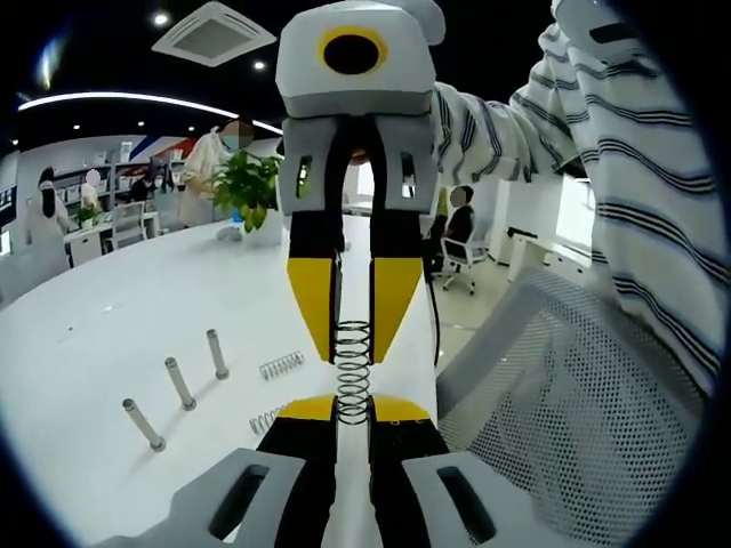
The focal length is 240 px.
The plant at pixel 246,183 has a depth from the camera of 62.8 cm.
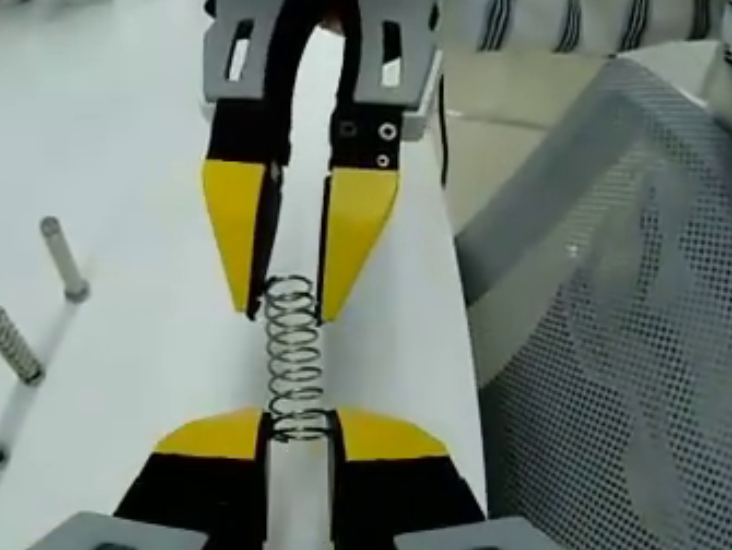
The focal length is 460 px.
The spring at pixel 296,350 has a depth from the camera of 13.9 cm.
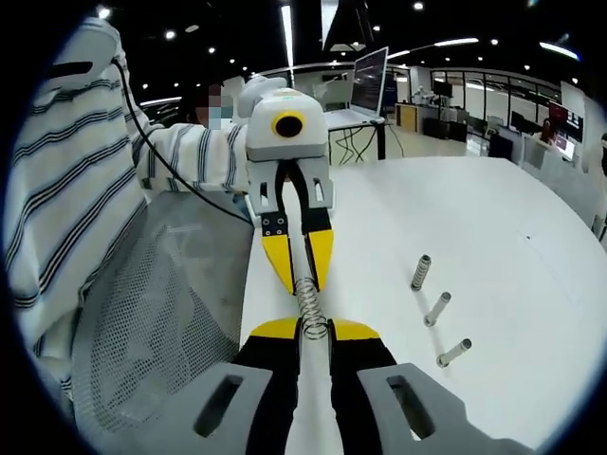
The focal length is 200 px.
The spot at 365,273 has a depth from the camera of 27.9 cm.
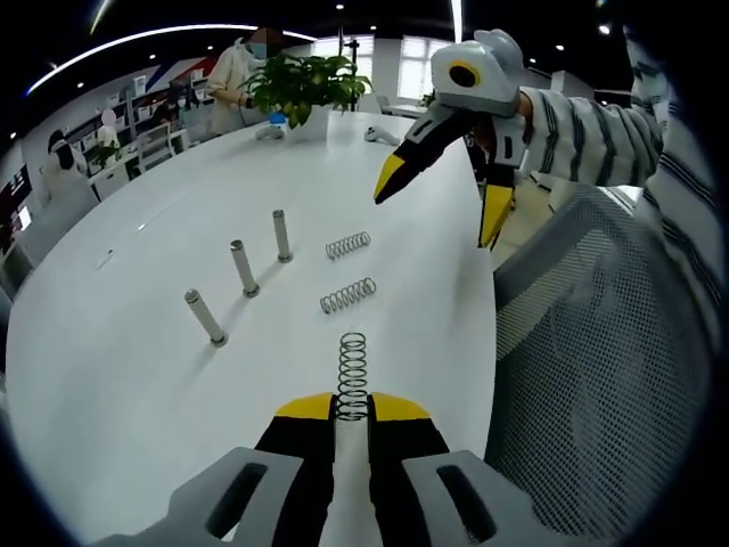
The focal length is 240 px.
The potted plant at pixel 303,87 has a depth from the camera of 50.7 cm.
